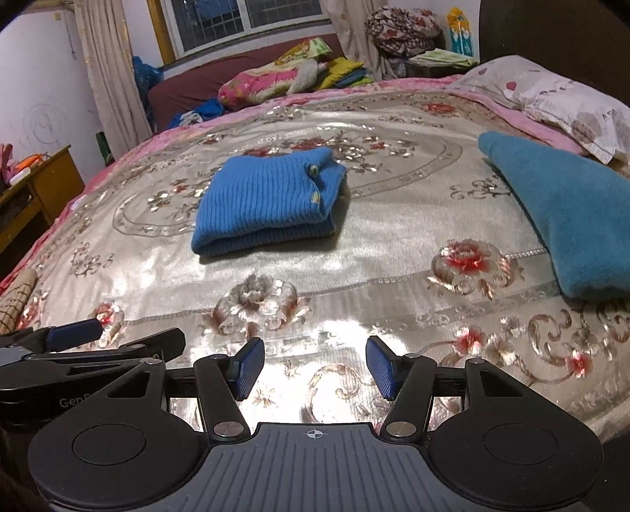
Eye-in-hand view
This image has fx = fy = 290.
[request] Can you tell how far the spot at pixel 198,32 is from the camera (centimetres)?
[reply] Looks like 175.2 centimeters.
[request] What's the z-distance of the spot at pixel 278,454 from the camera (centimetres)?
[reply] I'd say 4.9 centimeters.
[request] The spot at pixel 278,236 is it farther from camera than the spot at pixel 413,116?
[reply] nope
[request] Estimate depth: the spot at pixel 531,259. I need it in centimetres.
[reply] 24.7 centimeters or so.
